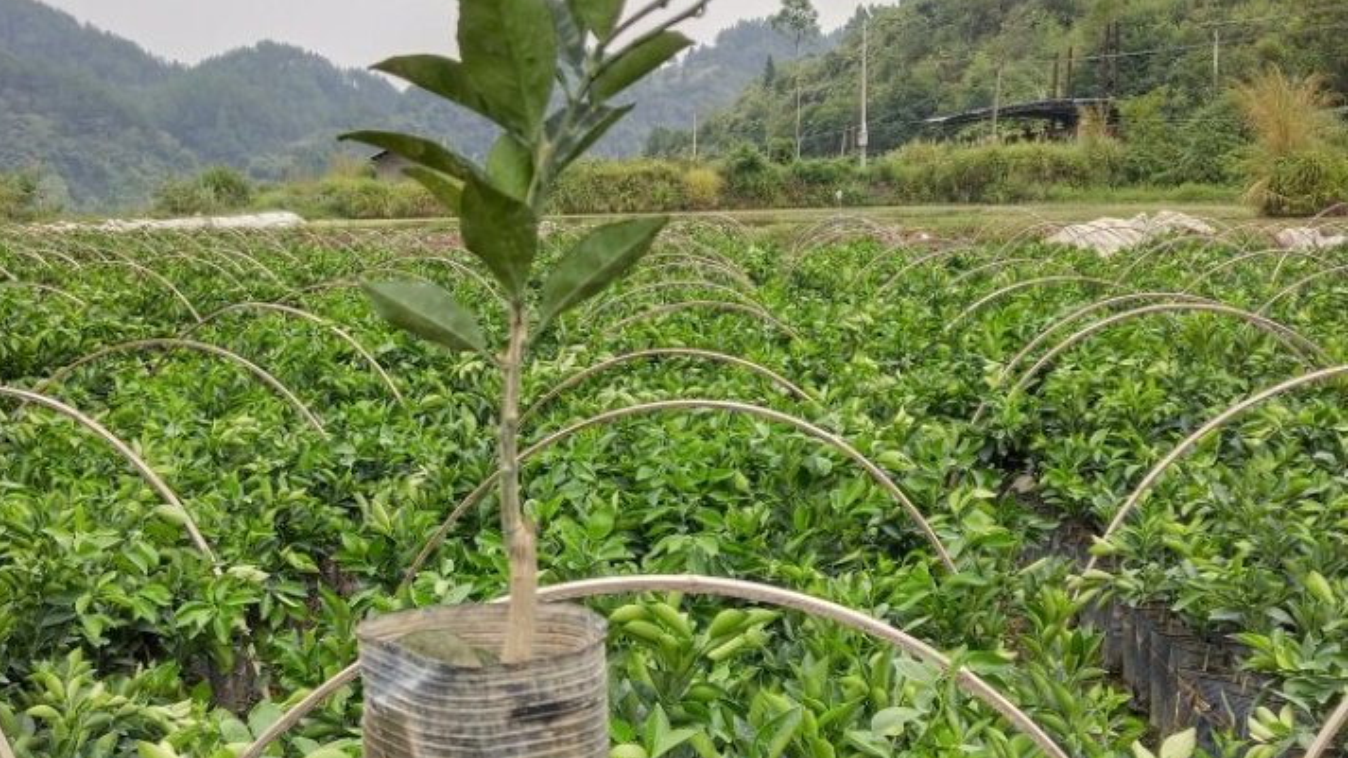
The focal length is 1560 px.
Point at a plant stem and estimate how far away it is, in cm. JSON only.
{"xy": [509, 496], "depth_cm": 68.3}
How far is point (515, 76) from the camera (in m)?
0.62
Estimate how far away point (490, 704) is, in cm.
64.2
